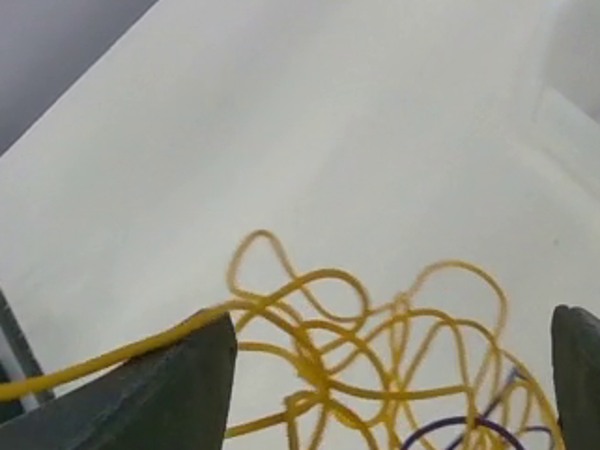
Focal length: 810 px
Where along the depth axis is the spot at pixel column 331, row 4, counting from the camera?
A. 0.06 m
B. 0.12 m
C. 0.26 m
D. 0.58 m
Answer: D. 0.58 m
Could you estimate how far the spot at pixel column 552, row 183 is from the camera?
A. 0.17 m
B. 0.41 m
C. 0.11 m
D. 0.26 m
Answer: B. 0.41 m
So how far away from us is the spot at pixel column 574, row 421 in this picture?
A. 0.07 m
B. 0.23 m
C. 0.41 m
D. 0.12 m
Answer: D. 0.12 m
